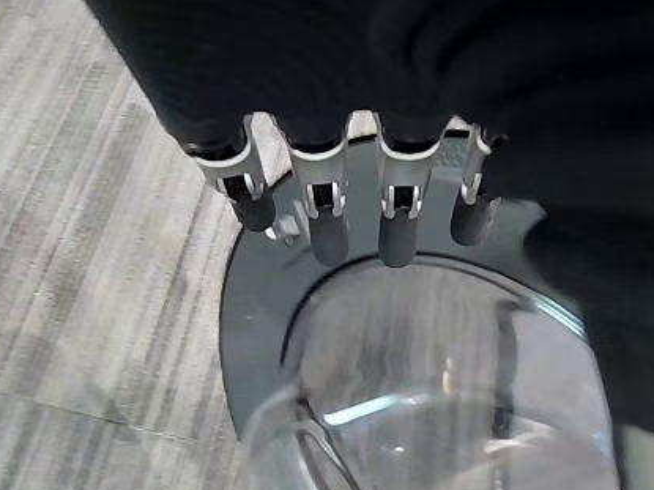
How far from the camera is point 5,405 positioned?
0.546 meters

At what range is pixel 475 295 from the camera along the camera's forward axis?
0.245m

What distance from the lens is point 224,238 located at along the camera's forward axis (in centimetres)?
76.6

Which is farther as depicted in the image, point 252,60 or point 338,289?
point 338,289

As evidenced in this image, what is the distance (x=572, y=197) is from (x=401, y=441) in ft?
0.848

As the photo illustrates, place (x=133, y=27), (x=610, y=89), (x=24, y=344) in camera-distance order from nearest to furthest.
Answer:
(x=610, y=89)
(x=133, y=27)
(x=24, y=344)

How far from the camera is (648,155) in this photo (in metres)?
0.052

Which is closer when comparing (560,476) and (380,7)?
(380,7)

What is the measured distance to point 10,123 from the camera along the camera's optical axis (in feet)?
2.071

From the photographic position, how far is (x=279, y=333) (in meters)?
0.349

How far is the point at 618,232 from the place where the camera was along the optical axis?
2.34 inches

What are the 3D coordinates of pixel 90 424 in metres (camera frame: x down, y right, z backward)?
(0.215, -0.280, -0.589)

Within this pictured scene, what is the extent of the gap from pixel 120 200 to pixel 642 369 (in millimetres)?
697

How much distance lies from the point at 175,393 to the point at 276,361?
367 millimetres

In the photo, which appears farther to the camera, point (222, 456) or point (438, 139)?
point (222, 456)

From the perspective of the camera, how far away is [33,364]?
57.3 cm

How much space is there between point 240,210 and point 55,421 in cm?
53.2

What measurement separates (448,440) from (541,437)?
2.07 inches

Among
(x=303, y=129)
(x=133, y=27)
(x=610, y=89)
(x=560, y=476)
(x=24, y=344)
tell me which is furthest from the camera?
(x=24, y=344)

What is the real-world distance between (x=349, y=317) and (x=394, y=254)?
0.414 ft

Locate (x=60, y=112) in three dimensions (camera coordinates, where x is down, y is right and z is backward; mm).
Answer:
(-154, -320, -668)

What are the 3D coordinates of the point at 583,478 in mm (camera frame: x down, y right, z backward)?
(121, 134, -234)

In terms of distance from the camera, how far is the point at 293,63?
0.261 feet
